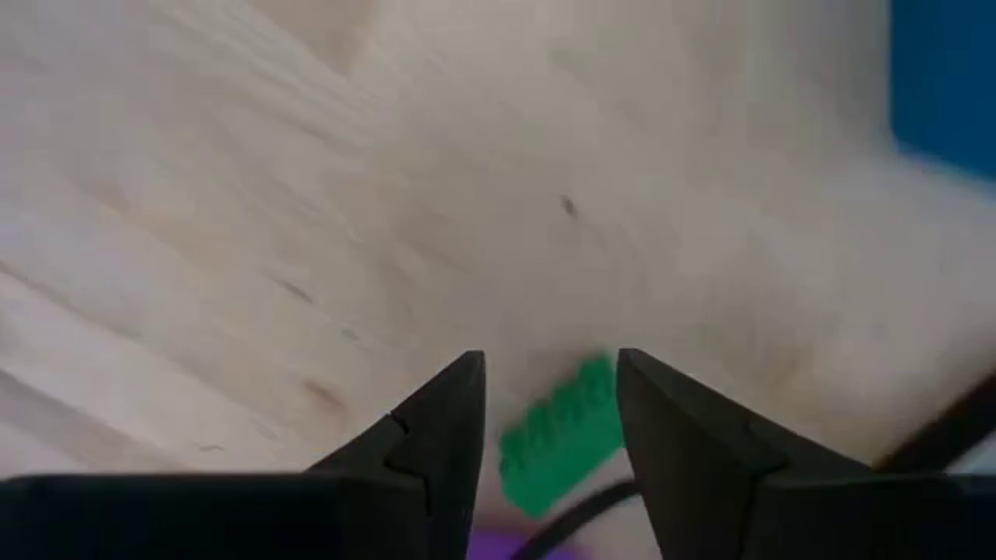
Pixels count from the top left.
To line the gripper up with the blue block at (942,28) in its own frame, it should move 12 cm to the right and 7 cm up.
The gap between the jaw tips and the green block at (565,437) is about 9 cm.
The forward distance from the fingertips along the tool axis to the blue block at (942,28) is 7 cm.
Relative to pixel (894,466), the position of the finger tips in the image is higher.
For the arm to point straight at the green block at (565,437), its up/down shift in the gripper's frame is 7 cm down.
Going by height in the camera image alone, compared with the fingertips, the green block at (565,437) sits lower.
